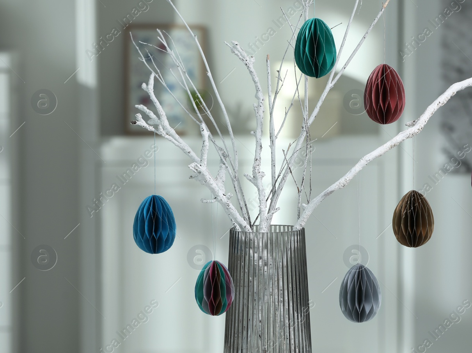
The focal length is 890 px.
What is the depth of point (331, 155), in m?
1.913
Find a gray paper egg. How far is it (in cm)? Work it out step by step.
Pixel: (360, 294)
Endpoints: (359, 322), (360, 264)
Apparent span = sqrt((360 - 359)^2 + (322 - 264)^2) = 58 px
Physical span: about 8.9 cm
Distance = focal length * physical span / apparent span = 890 * 8.9 / 58 = 136.6 cm
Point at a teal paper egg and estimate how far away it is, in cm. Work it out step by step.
Pixel: (315, 48)
Endpoints: (314, 18), (315, 77)
Apparent span = sqrt((315 - 314)^2 + (77 - 18)^2) = 59 px
Physical span: about 8.6 cm
Distance = focal length * physical span / apparent span = 890 * 8.6 / 59 = 129.7 cm
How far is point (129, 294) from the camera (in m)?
1.930
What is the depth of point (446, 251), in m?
1.935
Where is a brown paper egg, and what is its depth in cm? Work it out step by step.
Pixel: (384, 95)
Endpoints: (384, 63), (385, 123)
Apparent span = sqrt((385 - 384)^2 + (123 - 63)^2) = 60 px
Physical span: about 8.8 cm
Distance = focal length * physical span / apparent span = 890 * 8.8 / 60 = 130.5 cm
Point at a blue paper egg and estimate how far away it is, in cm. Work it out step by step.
Pixel: (154, 225)
Endpoints: (154, 253), (155, 194)
Apparent span = sqrt((155 - 154)^2 + (253 - 194)^2) = 59 px
Physical span: about 8.9 cm
Distance = focal length * physical span / apparent span = 890 * 8.9 / 59 = 134.3 cm
